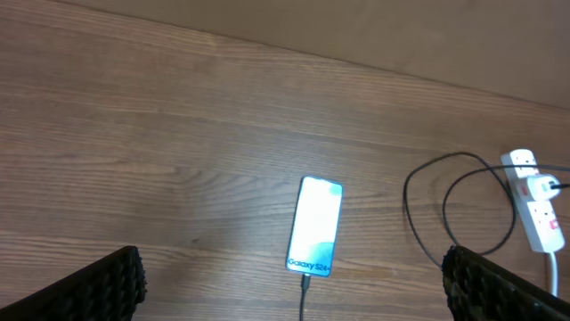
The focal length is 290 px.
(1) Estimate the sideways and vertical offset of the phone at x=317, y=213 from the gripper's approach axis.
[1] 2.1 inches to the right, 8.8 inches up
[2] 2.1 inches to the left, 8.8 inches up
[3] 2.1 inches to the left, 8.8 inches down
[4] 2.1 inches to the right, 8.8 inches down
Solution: 4
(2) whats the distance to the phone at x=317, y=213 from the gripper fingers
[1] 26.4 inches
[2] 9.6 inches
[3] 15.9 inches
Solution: 3
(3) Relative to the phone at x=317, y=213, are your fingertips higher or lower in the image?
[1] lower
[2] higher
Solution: 1
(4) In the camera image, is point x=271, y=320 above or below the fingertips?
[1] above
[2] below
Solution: 2
